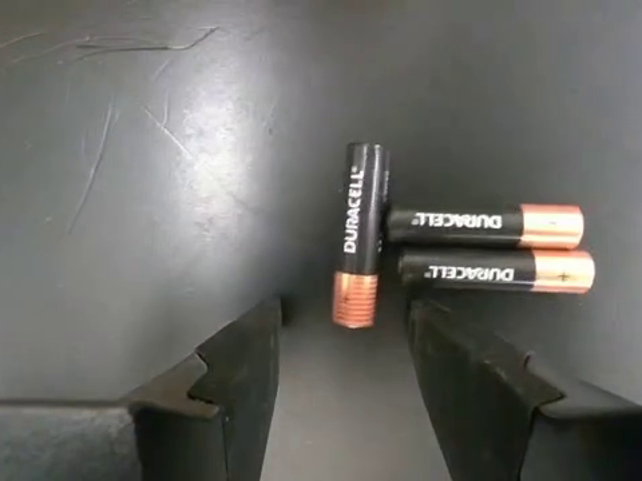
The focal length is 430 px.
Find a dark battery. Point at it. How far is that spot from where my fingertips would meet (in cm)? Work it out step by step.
Where the fingertips would meet: pixel (345, 321), depth ≈ 11.0 cm
Dark battery: pixel (531, 226), depth ≈ 11.0 cm
Forward = object depth - fingertip depth = 11.0 - 11.0 = 0.0 cm
Right of the fingertips ≈ 4.8 cm
Down from the fingertips ≈ -2.4 cm
Distance = sqrt(forward^2 + right^2 + down^2) = sqrt(0.0^2 + 4.8^2 + (-2.4)^2) = 5.4 cm
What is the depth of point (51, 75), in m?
0.123
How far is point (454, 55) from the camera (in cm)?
12.2
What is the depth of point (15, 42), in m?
0.123
